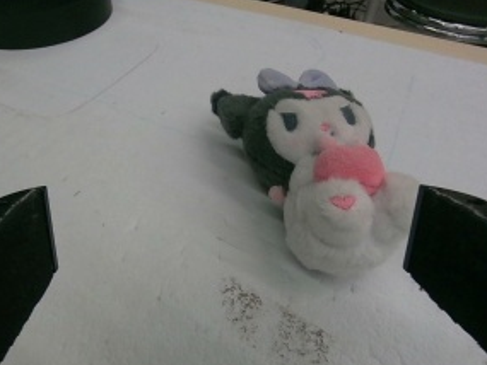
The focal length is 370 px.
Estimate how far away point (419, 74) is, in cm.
29.2
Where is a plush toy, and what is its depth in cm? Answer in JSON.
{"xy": [315, 168], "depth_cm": 15.3}
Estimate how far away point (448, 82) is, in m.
0.283
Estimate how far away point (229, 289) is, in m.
0.168
